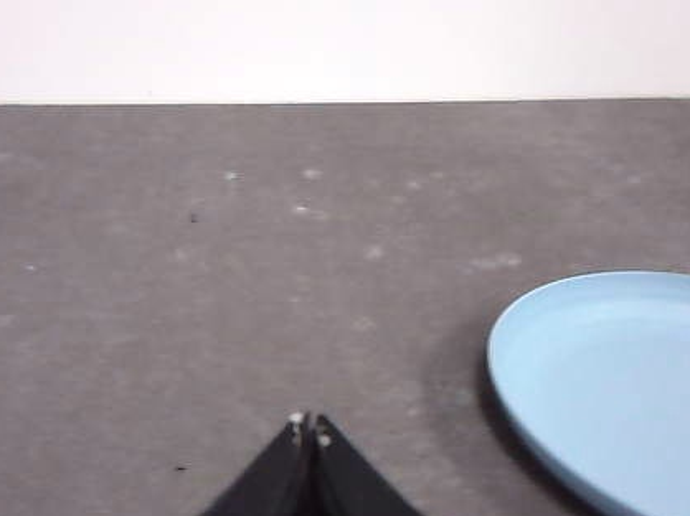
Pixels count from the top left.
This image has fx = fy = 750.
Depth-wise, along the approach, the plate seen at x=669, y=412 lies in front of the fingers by 0.187 meters.
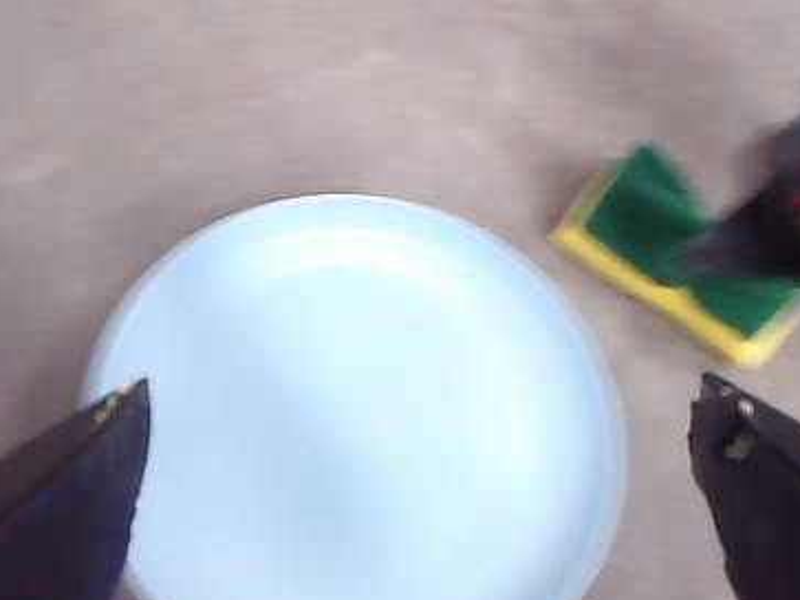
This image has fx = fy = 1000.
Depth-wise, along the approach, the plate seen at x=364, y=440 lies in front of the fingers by 0.229 meters.
